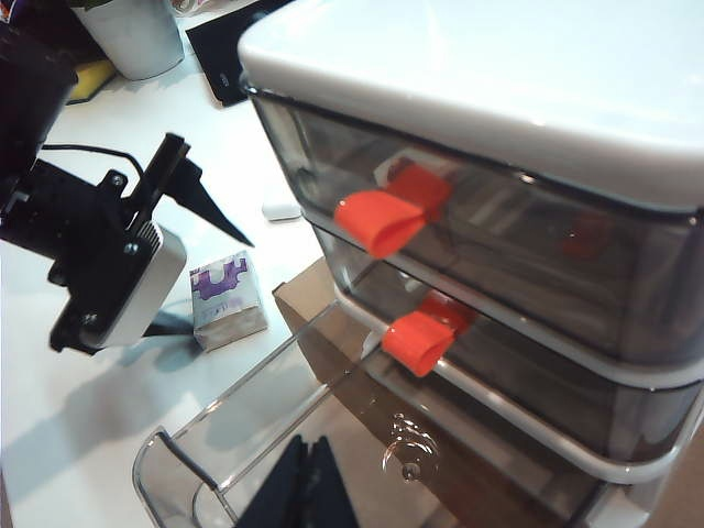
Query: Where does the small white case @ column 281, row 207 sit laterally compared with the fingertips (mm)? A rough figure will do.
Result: 75 millimeters left
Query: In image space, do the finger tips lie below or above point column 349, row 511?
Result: above
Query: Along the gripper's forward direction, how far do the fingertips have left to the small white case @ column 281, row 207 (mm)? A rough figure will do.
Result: 382 millimeters
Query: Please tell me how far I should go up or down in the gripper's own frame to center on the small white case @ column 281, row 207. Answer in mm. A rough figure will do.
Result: 128 millimeters down
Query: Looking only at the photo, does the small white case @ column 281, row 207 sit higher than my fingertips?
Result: yes
